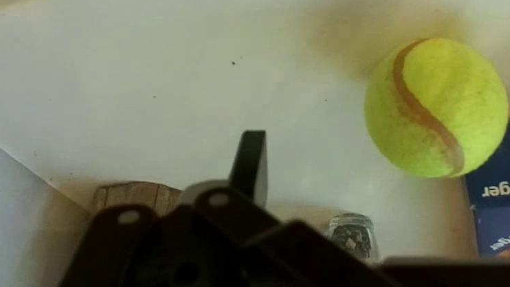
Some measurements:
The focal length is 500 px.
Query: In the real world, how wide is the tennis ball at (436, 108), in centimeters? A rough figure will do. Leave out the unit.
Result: 6
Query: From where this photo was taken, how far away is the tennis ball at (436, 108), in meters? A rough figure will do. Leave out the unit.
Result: 0.20
